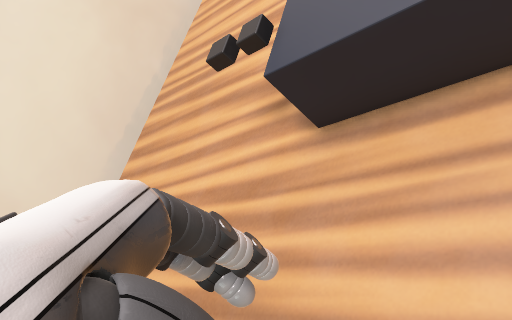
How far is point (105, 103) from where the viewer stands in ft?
2.836

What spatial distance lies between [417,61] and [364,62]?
42 millimetres

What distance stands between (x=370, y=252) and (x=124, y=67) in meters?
0.721

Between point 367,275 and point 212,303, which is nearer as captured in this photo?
point 367,275

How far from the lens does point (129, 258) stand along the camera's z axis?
10.1 centimetres

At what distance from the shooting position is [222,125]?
0.631m

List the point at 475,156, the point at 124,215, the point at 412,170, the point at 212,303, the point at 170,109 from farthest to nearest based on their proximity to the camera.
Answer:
the point at 170,109
the point at 212,303
the point at 412,170
the point at 475,156
the point at 124,215

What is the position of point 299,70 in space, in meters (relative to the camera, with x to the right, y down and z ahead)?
(0.040, -0.081, 0.406)

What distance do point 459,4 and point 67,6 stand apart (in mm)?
759

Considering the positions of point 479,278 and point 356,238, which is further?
point 356,238

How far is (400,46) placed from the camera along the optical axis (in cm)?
35.6

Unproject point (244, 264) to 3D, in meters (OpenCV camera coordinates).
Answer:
(-0.005, 0.043, 0.185)

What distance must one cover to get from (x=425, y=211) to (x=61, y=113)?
676mm

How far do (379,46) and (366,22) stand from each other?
2.3cm

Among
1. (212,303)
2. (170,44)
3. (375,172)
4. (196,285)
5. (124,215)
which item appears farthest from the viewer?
(170,44)

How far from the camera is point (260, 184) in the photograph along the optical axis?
0.491 m

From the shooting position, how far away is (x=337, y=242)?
14.62 inches

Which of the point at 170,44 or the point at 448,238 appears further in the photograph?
the point at 170,44

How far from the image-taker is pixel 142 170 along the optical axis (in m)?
0.743

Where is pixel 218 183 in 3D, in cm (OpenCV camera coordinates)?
(-4.6, 2.9, 55.3)

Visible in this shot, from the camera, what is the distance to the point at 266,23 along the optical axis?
17.97 inches

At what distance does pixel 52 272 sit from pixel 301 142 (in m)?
0.417

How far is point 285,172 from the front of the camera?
18.57 inches
